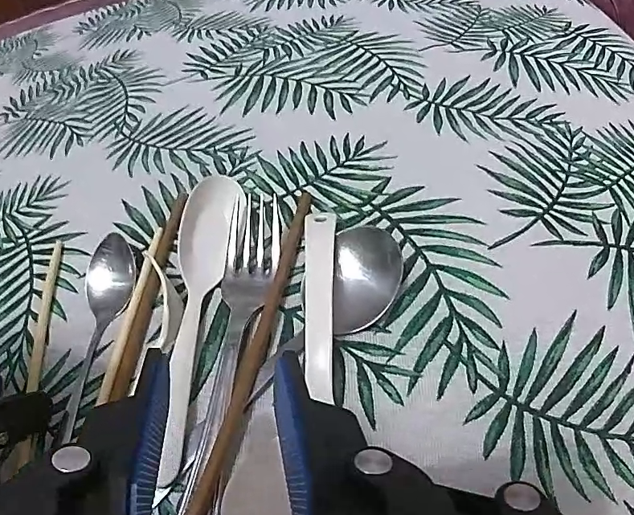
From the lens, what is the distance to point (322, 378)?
178 mm

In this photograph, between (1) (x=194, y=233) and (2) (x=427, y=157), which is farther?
(2) (x=427, y=157)

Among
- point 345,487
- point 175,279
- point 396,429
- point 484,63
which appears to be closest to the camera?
point 345,487

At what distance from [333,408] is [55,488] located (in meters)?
0.06

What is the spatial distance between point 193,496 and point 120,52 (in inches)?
17.37

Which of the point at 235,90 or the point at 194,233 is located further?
the point at 235,90

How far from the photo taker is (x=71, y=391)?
199mm

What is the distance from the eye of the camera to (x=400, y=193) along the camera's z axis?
0.854 ft

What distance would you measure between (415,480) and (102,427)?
5.9 centimetres

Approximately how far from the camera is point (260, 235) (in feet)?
0.82

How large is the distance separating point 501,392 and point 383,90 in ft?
0.74

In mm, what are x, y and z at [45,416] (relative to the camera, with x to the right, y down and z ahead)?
(-114, 71, 183)

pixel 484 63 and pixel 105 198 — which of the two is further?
pixel 484 63

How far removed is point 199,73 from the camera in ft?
1.27

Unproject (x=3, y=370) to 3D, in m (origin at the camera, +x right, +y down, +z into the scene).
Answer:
(-0.155, 0.059, 0.209)

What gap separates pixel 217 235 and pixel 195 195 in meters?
0.03

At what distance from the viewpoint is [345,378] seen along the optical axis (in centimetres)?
19.4

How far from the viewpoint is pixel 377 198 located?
26.1 centimetres

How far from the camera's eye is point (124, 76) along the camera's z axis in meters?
0.41

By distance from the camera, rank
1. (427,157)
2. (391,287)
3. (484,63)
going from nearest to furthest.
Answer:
(391,287)
(427,157)
(484,63)

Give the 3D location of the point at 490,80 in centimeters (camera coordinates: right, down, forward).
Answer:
(13.0, -12.4, 32.7)

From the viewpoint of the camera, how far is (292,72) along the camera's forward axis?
0.36 metres

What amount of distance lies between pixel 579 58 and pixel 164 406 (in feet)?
1.31
